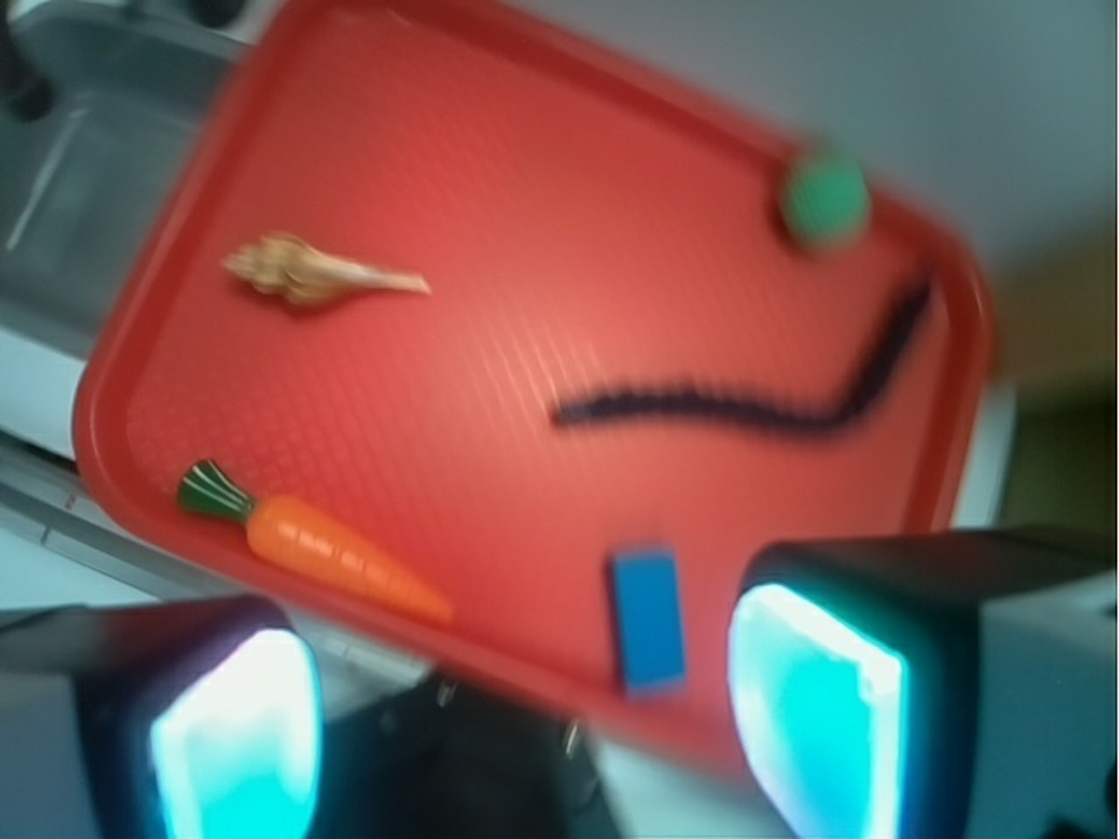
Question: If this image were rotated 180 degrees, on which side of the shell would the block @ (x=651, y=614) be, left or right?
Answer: left

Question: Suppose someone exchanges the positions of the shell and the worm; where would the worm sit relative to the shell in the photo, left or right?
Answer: left

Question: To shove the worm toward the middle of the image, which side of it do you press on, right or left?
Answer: right

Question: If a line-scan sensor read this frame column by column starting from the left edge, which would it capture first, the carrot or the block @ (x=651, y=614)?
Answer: the carrot

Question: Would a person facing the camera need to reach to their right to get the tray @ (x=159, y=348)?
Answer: yes

